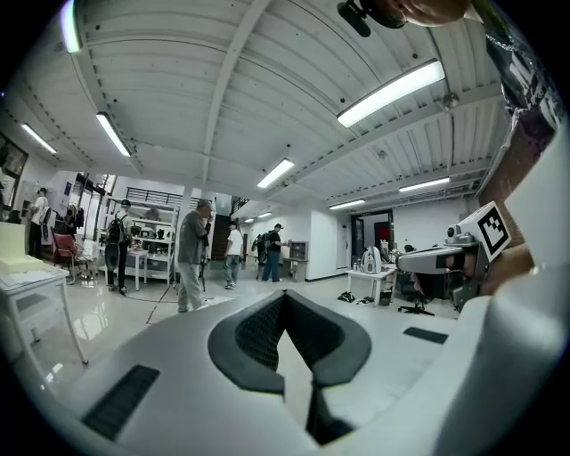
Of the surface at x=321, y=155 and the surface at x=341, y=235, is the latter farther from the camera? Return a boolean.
True
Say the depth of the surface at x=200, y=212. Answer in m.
~1.61 meters.
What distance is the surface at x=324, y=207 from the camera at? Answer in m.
~4.83 meters.
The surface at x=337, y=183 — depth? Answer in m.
~3.48 meters.
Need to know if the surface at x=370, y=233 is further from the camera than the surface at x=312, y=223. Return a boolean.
True
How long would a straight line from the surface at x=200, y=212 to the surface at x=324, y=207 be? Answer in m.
~4.21 meters.
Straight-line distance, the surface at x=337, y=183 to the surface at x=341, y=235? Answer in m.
~2.55 meters.
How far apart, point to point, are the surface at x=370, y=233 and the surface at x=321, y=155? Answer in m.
~5.62 meters.
